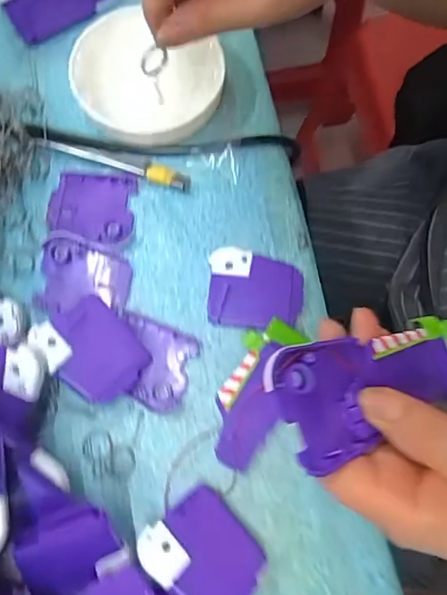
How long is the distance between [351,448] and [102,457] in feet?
0.513

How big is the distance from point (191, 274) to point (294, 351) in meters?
0.135

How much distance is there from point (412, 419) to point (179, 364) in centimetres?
15.0

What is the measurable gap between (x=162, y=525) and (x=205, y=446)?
0.049 m

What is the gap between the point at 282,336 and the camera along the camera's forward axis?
307 mm

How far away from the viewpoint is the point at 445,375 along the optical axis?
0.255 metres

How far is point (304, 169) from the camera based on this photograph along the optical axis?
121.3 centimetres

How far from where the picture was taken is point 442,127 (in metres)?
0.698

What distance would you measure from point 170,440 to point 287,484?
7.5cm

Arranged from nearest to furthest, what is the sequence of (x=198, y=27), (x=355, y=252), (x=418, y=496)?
(x=418, y=496) < (x=198, y=27) < (x=355, y=252)

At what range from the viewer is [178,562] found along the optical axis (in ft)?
0.858

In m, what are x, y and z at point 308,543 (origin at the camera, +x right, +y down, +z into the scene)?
(0.049, 0.142, 0.290)

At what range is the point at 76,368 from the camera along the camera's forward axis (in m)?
0.291

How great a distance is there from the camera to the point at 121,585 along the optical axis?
0.257 metres

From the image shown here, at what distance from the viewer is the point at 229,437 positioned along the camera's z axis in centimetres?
29.7

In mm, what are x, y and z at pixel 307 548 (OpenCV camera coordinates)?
(49, 145, 289)

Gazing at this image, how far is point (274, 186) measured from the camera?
1.145 ft

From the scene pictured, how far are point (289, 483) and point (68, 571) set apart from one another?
13.1 centimetres

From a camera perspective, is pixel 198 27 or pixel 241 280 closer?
pixel 198 27

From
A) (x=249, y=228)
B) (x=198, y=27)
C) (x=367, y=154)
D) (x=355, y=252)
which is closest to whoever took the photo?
(x=198, y=27)

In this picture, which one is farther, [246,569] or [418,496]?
[246,569]

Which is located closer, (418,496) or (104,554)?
(418,496)

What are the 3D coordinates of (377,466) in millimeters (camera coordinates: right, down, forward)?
(65, 71, 210)
